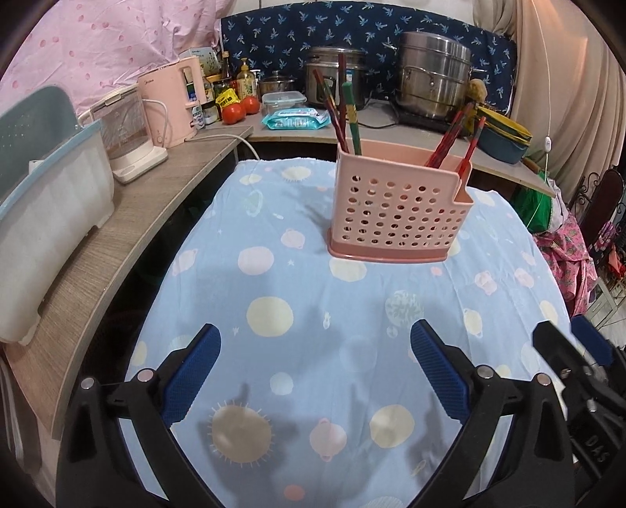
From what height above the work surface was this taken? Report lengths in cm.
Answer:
about 24.6 centimeters
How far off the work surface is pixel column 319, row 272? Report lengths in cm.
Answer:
about 0.0 centimeters
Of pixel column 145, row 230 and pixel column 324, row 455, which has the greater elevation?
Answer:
pixel column 145, row 230
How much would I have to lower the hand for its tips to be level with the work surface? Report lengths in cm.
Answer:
about 12.5 centimeters
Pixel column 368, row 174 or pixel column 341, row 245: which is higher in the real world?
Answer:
pixel column 368, row 174
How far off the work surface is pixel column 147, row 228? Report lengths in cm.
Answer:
about 3.9 centimeters
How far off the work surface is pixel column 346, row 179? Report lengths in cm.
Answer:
about 11.4 centimeters
